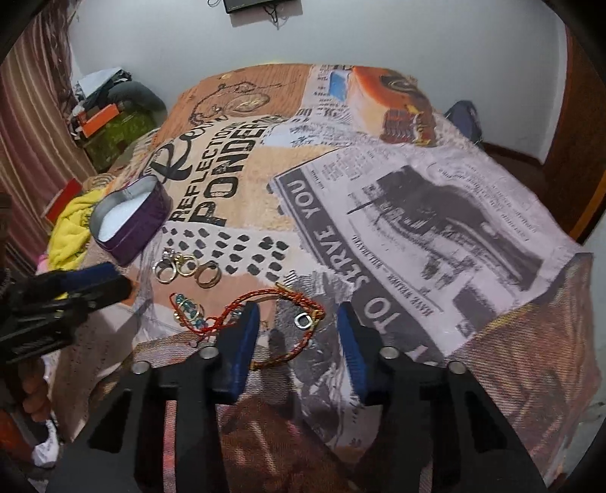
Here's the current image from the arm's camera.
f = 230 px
The camera sees the bed at (379, 159) at a depth of two hundred seventeen millimetres.
The camera depth at point (320, 424) is one hundred one millimetres.
From where the picture was taken, point (372, 213) is about one hundred ninety-four millimetres away.
The 3D distance between the bed at (379, 159) and point (351, 366) comes to two hundred five millimetres.
The estimated depth of point (258, 148) from the camera is two hundred forty-five millimetres.
